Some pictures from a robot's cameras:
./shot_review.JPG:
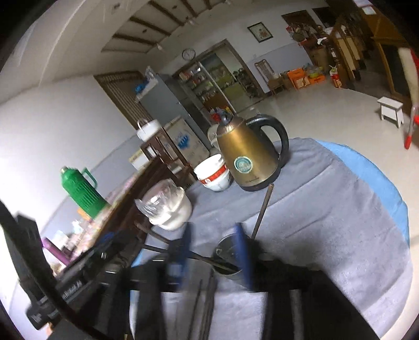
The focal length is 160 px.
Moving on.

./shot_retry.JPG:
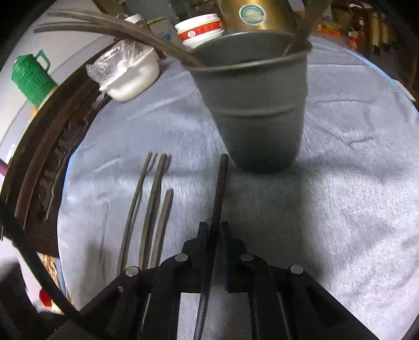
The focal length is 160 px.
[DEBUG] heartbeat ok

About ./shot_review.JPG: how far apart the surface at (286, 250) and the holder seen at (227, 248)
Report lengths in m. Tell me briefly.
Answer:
It comes to 0.13 metres.
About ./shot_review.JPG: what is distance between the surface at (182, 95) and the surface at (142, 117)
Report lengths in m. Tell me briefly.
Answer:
Estimated: 0.92 metres.
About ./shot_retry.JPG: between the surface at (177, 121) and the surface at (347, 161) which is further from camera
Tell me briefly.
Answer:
The surface at (177, 121) is further.
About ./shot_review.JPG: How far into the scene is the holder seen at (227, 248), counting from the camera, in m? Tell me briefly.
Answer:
Looks like 0.28 metres.
